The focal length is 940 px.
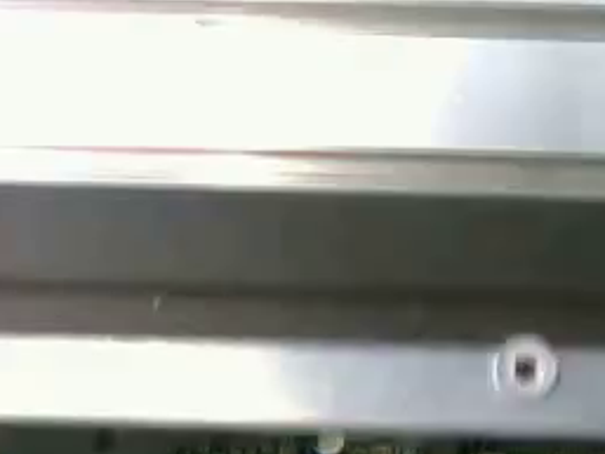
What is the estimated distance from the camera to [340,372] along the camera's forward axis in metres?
0.072

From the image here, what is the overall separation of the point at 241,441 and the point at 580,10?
0.462 feet

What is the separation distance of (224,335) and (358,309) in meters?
0.010

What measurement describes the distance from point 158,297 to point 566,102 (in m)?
0.191

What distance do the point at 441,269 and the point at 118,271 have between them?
0.98 inches

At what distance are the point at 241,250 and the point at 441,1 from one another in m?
0.192

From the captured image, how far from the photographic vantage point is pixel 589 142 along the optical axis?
24.1 cm

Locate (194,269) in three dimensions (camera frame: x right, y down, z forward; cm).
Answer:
(-0.8, 0.3, 7.4)

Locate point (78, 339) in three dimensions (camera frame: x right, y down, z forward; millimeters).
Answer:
(-17, 9, 75)

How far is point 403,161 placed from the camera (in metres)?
0.249

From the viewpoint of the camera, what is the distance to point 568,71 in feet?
0.802

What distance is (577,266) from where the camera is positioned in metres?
0.069

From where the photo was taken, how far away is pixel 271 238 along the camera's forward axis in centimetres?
7.4

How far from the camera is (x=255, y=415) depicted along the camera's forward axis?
0.240ft

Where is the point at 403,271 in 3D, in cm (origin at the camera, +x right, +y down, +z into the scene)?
(0.8, 0.3, 7.1)

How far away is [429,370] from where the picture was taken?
0.071 metres

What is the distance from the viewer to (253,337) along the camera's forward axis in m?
0.073
